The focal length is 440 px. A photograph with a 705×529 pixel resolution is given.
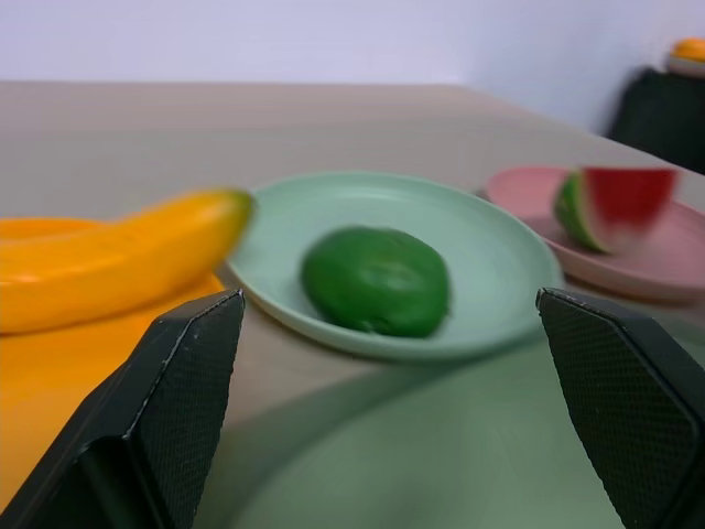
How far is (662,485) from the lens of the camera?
6.3 cm

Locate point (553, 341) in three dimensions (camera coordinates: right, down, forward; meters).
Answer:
(0.045, 0.017, 0.097)

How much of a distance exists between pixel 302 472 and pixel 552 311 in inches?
4.28

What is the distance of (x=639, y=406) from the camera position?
0.221 feet

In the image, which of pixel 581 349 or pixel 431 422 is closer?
pixel 581 349

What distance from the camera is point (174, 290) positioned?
0.694 ft

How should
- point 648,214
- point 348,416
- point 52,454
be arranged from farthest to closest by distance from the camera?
point 648,214
point 348,416
point 52,454

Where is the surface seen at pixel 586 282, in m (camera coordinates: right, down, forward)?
(0.156, 0.011, 0.290)

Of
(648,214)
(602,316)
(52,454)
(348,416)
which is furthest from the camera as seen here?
(648,214)

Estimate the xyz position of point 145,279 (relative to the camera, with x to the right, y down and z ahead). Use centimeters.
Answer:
(-9.3, 0.6, 19.5)

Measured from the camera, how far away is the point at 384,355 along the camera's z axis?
200 mm

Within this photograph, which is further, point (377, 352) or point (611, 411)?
point (377, 352)

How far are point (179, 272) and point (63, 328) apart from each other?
5.7cm

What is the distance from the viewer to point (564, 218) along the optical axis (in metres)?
0.312

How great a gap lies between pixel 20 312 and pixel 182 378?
15.8 centimetres

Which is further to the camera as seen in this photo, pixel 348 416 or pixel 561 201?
pixel 561 201

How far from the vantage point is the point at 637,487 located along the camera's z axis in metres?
0.068

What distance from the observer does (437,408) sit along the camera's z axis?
187mm

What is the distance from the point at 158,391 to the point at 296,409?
0.406 ft

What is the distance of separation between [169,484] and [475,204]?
0.300 meters

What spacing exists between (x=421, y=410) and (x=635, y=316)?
0.408 ft

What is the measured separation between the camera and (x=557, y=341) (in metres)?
0.095

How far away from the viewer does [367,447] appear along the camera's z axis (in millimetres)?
169
